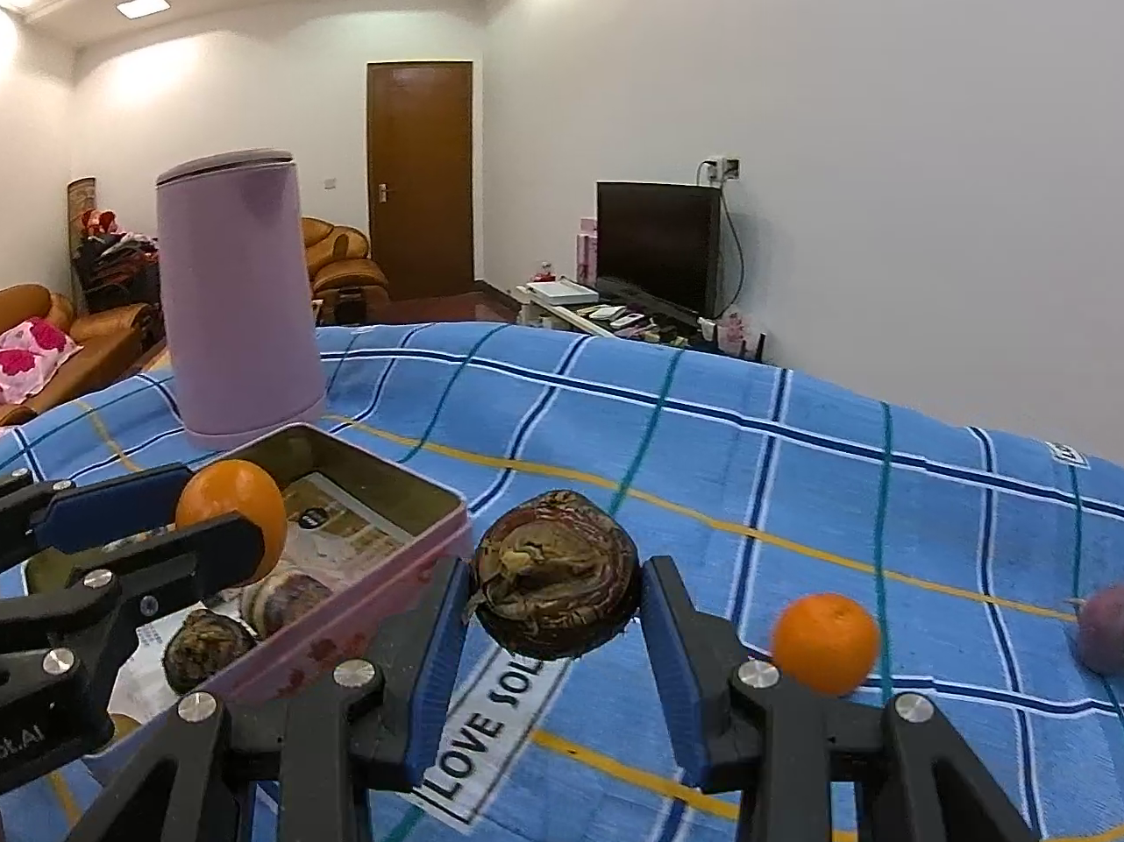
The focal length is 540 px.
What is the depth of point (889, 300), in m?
1.160
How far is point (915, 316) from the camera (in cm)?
109.5
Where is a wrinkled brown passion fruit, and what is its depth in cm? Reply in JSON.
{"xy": [555, 583], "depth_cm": 11.1}
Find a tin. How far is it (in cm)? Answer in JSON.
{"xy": [369, 598], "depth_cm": 18.7}
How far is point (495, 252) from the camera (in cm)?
397.4
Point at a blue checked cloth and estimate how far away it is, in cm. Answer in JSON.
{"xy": [720, 460], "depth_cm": 31.6}
